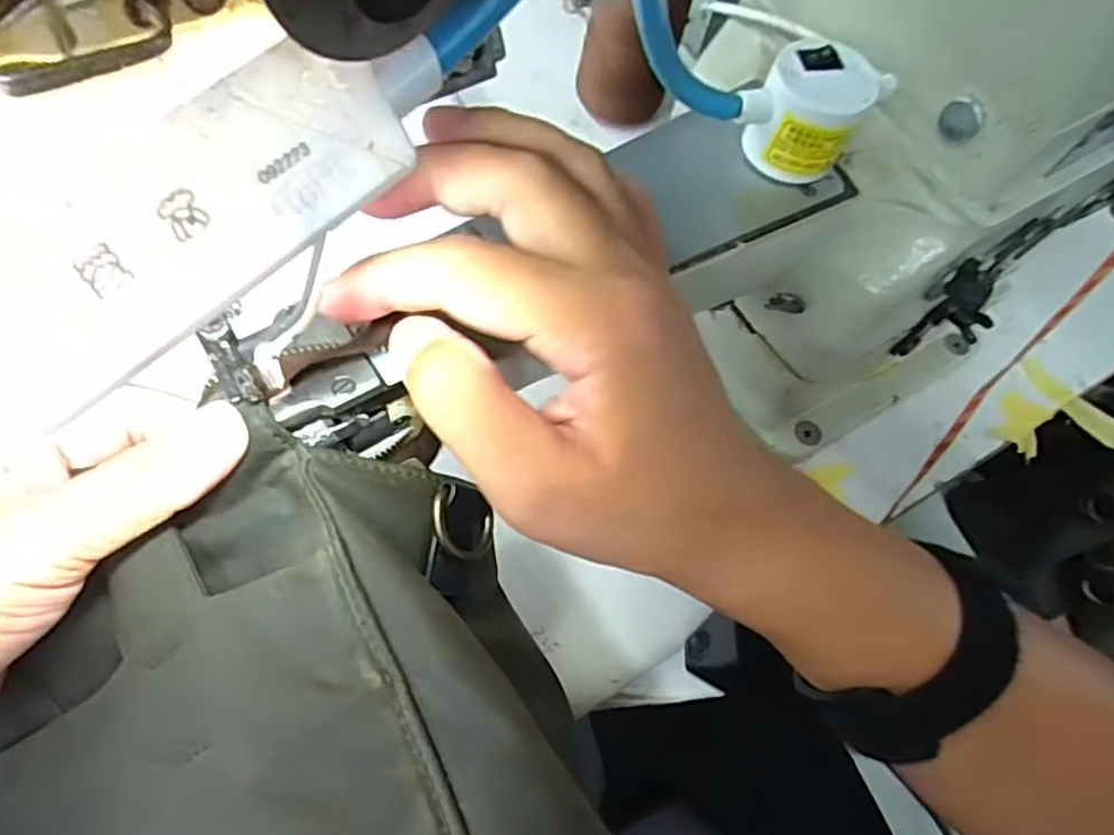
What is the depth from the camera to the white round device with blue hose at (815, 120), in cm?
24.3
